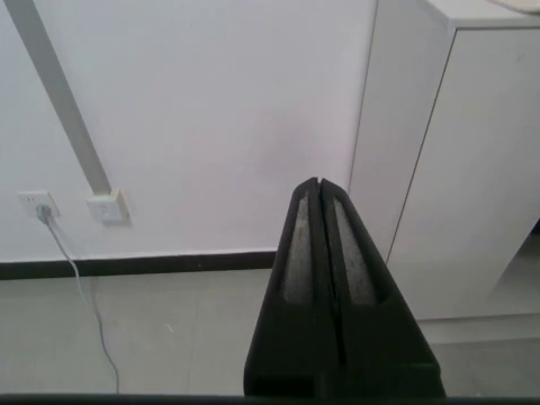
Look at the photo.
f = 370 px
### From where this photo was taken, how far away is the spot at (x=77, y=54)?
[A] 12.1 inches [B] 28.1 inches [C] 18.4 inches
[B] 28.1 inches

### Which has the larger distance to the camera, the spot at (x=217, y=62) or the spot at (x=106, y=156)?
[A] the spot at (x=106, y=156) [B] the spot at (x=217, y=62)
[A] the spot at (x=106, y=156)

### Which object has the greater depth, the spot at (x=144, y=269) or the spot at (x=138, y=366)?
[A] the spot at (x=144, y=269) [B] the spot at (x=138, y=366)
[A] the spot at (x=144, y=269)

### Measure how far the spot at (x=144, y=269) and the spot at (x=80, y=297) are from each other.
[A] 5.3 inches [B] 10.9 inches [C] 7.6 inches [D] 3.7 inches
[C] 7.6 inches

### How far does the camera sit from the spot at (x=169, y=325)?
[A] 10.8 inches [B] 40.0 inches [C] 77.1 inches [D] 20.8 inches
[B] 40.0 inches

### How far from the camera would you say the spot at (x=80, y=297) is?
[A] 90.0 inches [B] 42.1 inches [C] 19.7 inches
[B] 42.1 inches

### Based on this photo, what's the distance between the spot at (x=217, y=62) and the spot at (x=77, y=54)?
[A] 10.5 inches [B] 18.6 inches [C] 5.9 inches
[A] 10.5 inches

